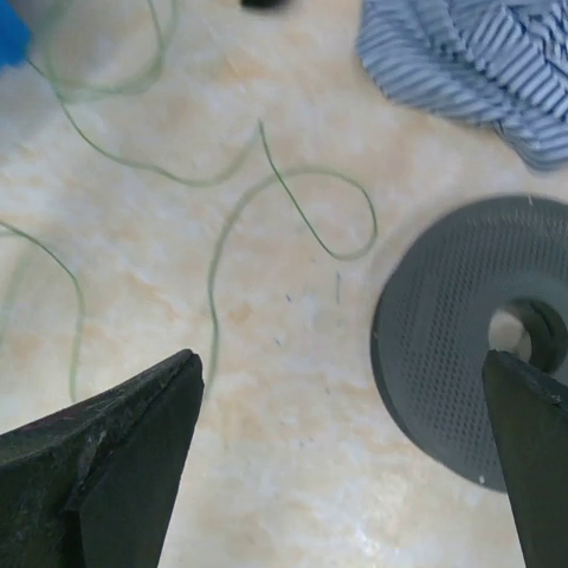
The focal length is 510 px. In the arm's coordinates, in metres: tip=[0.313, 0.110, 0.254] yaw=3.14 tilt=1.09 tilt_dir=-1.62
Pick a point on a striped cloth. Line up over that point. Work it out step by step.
Striped cloth: at (514, 65)
Where the gripper would land: (322, 385)
Gap right in the image ≈ 0.143 m
Gap up in the image ≈ 0.242 m
Image right, in the arm's axes = (cos(yaw), sin(yaw)) = (cos(3.14), sin(3.14)) = (-1.000, 0.002)
Image up, in the arm's axes = (-sin(yaw), cos(yaw)) = (-0.002, -1.000)
Move = gap right × image right + gap up × image up = 0.143 × (-1.000, 0.002) + 0.242 × (-0.002, -1.000) = (-0.143, -0.242) m
New position = tip + move = (0.313, 0.110) + (-0.143, -0.242) = (0.170, -0.132) m
Distance to move = √((-0.143)² + (-0.242)²) = 0.281 m
Already lined up (within 0.02 m)? 0.281 ≥ 0.02, so no
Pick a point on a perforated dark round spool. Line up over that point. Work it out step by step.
Perforated dark round spool: at (516, 249)
Where the gripper would land: (322, 385)
Gap right in the image ≈ 0.128 m
Gap up in the image ≈ 0.089 m
Image right, in the arm's axes = (cos(yaw), sin(yaw)) = (cos(3.14), sin(3.14)) = (-1.000, 0.002)
Image up, in the arm's axes = (-sin(yaw), cos(yaw)) = (-0.002, -1.000)
Move = gap right × image right + gap up × image up = 0.128 × (-1.000, 0.002) + 0.089 × (-0.002, -1.000) = (-0.128, -0.089) m
New position = tip + move = (0.313, 0.110) + (-0.128, -0.089) = (0.185, 0.021) m
Distance to move = √((-0.128)² + (-0.089)²) = 0.156 m
Already lined up (within 0.02 m)? 0.156 ≥ 0.02, so no
